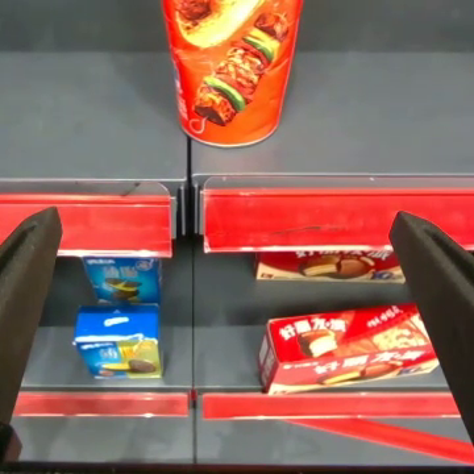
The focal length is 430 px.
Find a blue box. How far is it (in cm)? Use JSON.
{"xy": [116, 331], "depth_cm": 45.4}
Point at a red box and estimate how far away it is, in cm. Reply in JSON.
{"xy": [327, 349], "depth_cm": 46.3}
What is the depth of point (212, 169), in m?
0.25
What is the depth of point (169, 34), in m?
0.23
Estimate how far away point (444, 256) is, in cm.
10.1
